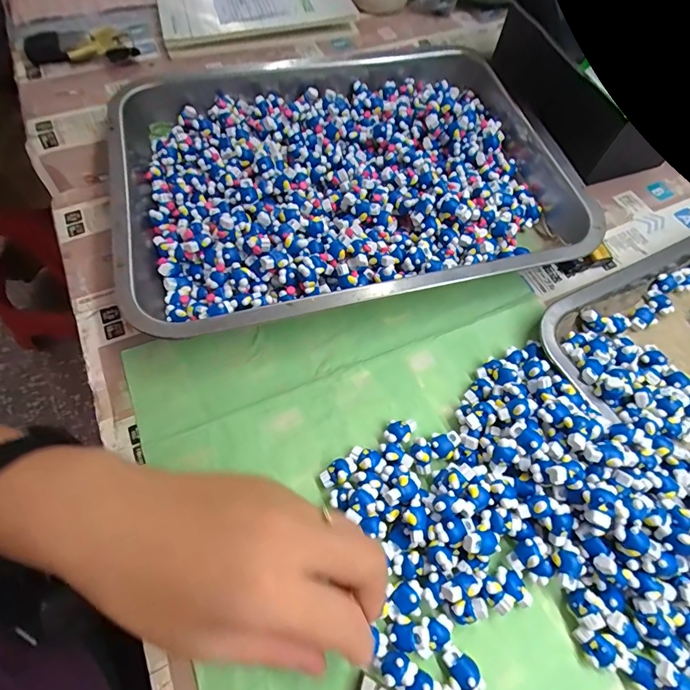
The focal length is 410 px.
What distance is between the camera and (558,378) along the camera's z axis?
26.7 cm

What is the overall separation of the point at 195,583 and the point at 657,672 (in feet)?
0.75

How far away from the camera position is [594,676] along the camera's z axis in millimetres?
213

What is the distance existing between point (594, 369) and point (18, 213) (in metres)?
0.90

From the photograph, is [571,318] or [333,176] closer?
[571,318]

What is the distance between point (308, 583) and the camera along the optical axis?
0.16 m

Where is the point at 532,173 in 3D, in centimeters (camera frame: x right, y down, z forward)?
(16.7, -15.2, 36.3)

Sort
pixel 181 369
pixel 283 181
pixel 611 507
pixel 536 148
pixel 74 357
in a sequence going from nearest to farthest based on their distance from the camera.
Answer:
pixel 611 507
pixel 181 369
pixel 283 181
pixel 536 148
pixel 74 357

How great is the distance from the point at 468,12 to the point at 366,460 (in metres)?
0.52

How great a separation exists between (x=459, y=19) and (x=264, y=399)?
1.569 feet

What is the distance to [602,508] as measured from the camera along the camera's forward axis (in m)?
0.21

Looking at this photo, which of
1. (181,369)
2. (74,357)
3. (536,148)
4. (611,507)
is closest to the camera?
(611,507)

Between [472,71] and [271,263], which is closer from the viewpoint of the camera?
[271,263]

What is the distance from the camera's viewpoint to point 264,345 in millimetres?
289

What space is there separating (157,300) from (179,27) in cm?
28.1

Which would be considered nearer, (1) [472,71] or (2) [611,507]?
(2) [611,507]

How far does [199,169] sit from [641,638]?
0.42 meters

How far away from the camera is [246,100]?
364mm

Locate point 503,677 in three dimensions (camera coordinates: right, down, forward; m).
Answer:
(0.081, 0.170, 0.210)

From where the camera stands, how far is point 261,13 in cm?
40.0

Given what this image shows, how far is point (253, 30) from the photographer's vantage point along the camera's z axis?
0.39m

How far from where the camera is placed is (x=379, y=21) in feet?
1.44

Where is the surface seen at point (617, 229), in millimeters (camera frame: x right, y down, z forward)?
(239, -101, 360)
